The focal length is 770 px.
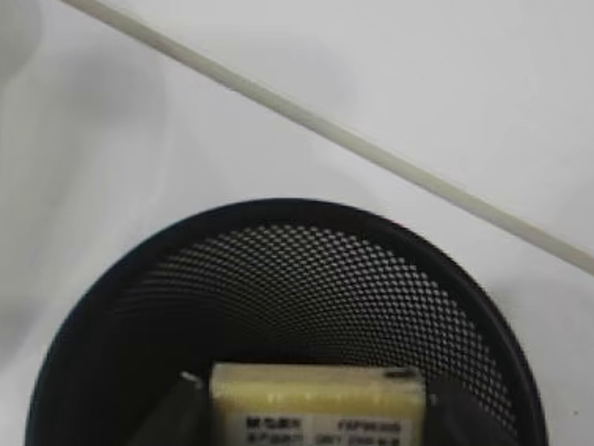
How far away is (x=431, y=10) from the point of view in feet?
0.98

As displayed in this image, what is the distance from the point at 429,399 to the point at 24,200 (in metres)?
0.18

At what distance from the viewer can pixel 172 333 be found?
151 millimetres

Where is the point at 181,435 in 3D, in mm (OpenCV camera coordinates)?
(-14, 27, 96)

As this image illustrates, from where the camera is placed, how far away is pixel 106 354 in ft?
0.44

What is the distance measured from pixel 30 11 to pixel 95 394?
0.19 metres

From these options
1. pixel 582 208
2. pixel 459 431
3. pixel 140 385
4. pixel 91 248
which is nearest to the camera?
pixel 459 431

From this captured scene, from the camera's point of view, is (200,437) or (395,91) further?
(395,91)

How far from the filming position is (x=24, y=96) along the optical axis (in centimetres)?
26.3

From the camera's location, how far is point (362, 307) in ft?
0.53

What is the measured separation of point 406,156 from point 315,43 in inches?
2.20

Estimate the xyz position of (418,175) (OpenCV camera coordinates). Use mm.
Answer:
(42, -17, 266)

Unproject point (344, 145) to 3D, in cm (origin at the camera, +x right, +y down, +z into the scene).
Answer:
(1.7, -2.7, 26.8)

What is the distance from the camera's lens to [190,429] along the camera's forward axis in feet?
0.32

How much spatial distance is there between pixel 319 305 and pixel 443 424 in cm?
6.6

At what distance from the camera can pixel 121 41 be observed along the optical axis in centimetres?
27.7

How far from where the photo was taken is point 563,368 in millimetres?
240

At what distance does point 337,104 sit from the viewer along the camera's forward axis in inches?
10.83

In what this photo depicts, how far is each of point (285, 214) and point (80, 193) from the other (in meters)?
0.13

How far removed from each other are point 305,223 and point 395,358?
4.0 centimetres

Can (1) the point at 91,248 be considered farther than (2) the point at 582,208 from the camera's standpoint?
No

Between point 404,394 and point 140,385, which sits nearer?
point 404,394

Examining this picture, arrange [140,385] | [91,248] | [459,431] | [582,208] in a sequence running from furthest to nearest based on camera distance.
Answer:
[582,208], [91,248], [140,385], [459,431]
